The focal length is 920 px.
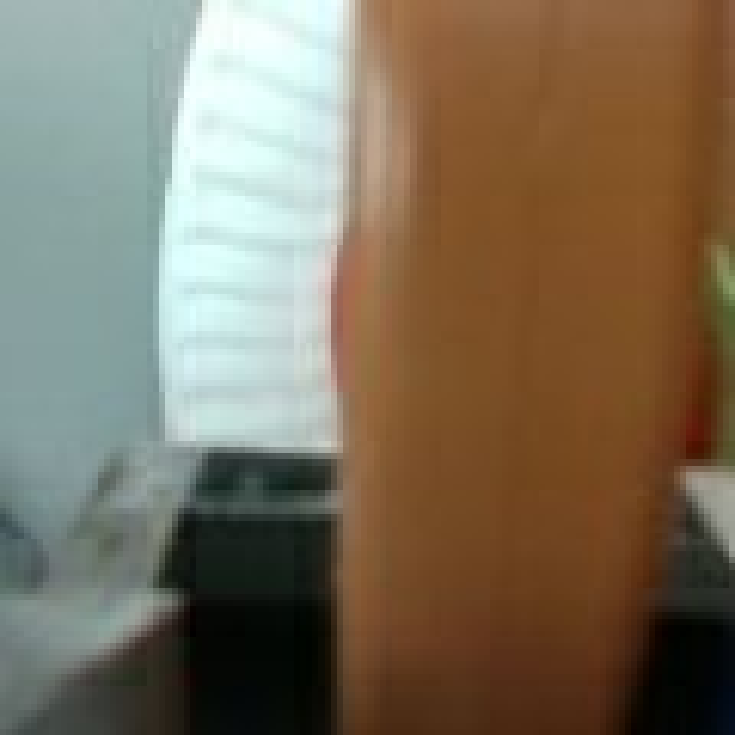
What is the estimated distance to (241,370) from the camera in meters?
0.157

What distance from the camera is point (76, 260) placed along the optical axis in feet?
0.674

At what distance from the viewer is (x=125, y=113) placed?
0.625 ft

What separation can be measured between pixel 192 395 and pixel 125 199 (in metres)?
0.057

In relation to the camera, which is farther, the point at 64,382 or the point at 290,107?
the point at 64,382

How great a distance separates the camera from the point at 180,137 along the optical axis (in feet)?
0.496

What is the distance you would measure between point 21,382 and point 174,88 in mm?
84

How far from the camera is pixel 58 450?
21.9 centimetres

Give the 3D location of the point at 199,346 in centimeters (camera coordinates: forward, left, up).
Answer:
(15.8, 3.4, 0.9)

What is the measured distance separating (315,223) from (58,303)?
3.49 inches

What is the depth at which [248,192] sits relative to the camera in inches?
5.89

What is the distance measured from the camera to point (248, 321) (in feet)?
0.509

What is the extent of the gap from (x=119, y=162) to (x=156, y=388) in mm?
47

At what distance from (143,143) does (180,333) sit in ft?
0.171

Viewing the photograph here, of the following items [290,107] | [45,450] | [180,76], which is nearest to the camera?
[290,107]

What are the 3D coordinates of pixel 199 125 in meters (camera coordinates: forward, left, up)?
(0.149, 0.032, 0.043)

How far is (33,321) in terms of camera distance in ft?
0.711

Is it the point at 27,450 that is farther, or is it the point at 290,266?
the point at 27,450

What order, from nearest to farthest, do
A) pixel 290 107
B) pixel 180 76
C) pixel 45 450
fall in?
pixel 290 107, pixel 180 76, pixel 45 450

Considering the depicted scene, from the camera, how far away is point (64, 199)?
0.671ft

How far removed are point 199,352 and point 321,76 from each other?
0.050m

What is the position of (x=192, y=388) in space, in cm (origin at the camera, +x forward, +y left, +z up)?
(16.0, 3.5, 0.1)

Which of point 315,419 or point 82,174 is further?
point 82,174
